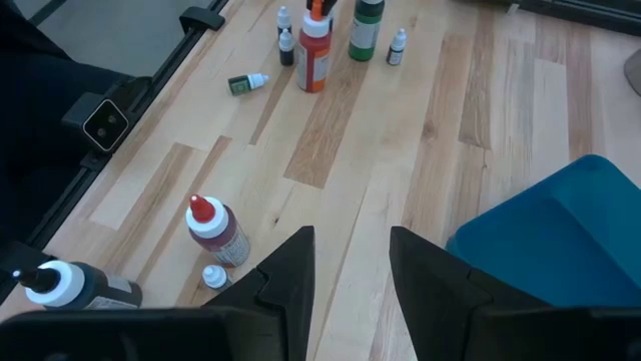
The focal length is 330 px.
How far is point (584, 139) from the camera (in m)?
0.396
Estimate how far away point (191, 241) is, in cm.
31.7
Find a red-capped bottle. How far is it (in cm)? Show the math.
Position in the image: (214, 229)
Edge pixels: (201, 245), (232, 213)
Size in pixels = sqrt((232 - 201)^2 + (245 - 213)^2) = 45 px
True size ≈ 3.2 cm
Depth = focal length * true size / size in pixels = 330 * 3.2 / 45 = 23.5 cm
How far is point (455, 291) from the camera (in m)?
0.064
